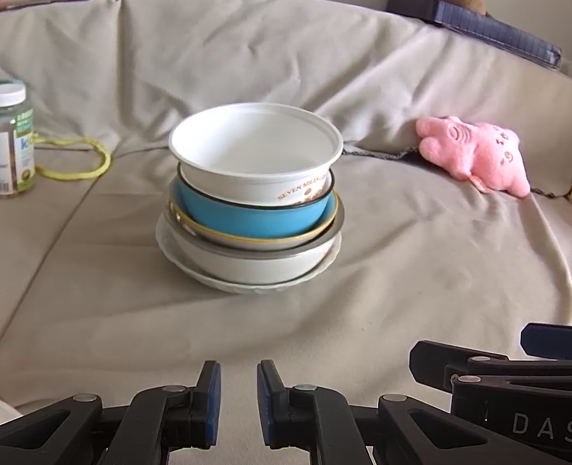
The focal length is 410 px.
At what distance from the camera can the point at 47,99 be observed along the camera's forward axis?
0.66 meters

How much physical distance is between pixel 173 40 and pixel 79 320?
1.732 ft

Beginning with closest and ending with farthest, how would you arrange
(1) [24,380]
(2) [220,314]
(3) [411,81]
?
1. (1) [24,380]
2. (2) [220,314]
3. (3) [411,81]

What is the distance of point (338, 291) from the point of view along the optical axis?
398mm

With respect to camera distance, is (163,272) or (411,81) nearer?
(163,272)

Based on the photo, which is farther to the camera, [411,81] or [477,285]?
[411,81]

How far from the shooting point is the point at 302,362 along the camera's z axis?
1.063 feet

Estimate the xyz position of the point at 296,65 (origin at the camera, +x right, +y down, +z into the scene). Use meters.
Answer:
(0.024, -0.301, 0.691)

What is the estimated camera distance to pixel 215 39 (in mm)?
656

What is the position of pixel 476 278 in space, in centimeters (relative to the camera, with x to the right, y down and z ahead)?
(23.1, 5.1, 45.2)

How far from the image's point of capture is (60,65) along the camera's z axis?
634 mm

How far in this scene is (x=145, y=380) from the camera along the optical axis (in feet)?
0.96

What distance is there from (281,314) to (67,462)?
311 mm

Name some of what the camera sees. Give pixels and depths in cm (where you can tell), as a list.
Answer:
- white paper bowl [255, 151]: 39.6 cm
- blue bowl [251, 219]: 31.6 cm
- white plate [330, 252]
- pill bottle [8, 140]: 45.3 cm
- grey-rimmed bowl [251, 260]: 32.7 cm
- pink plush [480, 157]: 69.6 cm

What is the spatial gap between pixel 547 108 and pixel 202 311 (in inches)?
34.41

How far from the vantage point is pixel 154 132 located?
718 mm

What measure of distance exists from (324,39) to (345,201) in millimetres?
326

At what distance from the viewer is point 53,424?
0.239 feet
